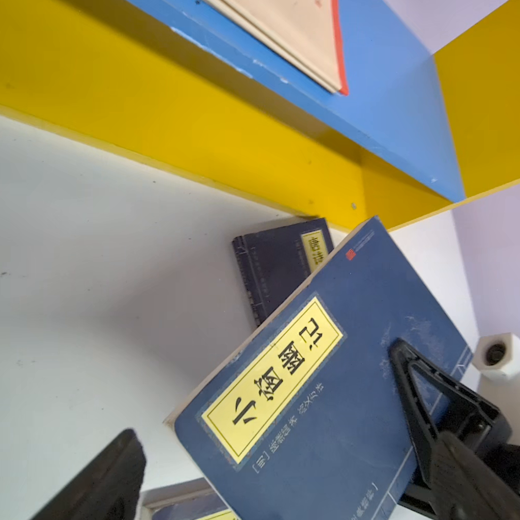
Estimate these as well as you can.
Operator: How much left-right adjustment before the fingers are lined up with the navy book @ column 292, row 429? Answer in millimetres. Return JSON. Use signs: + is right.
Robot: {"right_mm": 3}
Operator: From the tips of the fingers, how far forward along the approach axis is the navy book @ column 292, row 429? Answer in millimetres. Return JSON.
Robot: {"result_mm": 65}
